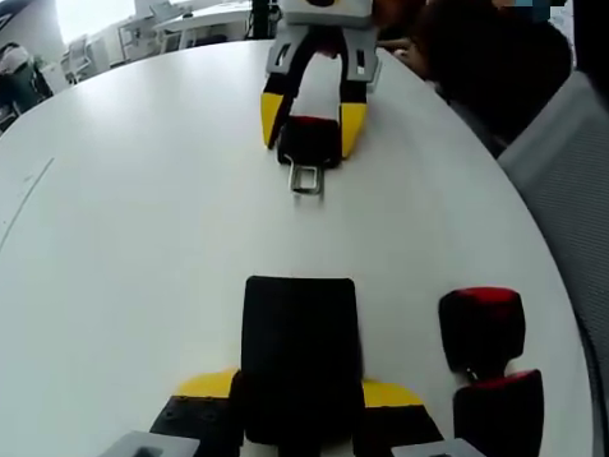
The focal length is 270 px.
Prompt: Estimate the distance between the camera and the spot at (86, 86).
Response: 43.6 cm

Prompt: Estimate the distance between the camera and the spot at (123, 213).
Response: 17.5 cm

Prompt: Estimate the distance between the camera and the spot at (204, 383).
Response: 8.5 cm

